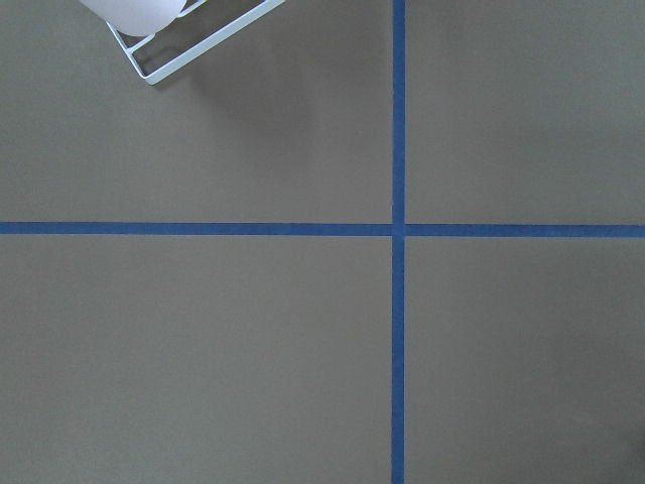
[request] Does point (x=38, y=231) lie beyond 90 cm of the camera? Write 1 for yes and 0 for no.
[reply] 0
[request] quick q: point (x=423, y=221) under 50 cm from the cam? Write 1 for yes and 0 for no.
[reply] 1
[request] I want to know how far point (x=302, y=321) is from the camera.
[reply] 37.8 cm
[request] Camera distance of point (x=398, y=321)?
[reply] 37.4 cm
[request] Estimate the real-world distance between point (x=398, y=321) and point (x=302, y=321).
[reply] 7.7 cm
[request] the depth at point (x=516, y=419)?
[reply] 36.7 cm
